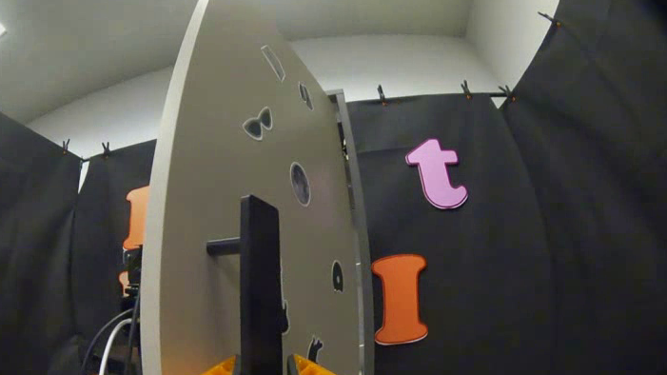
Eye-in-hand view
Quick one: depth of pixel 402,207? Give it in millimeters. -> 892 mm
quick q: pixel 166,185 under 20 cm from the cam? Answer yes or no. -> yes
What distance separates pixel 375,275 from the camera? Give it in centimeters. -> 82.0 cm
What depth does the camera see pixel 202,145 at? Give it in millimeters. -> 165 mm
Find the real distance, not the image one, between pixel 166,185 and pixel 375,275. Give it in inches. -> 30.4 in
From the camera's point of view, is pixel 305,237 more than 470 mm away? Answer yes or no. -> no
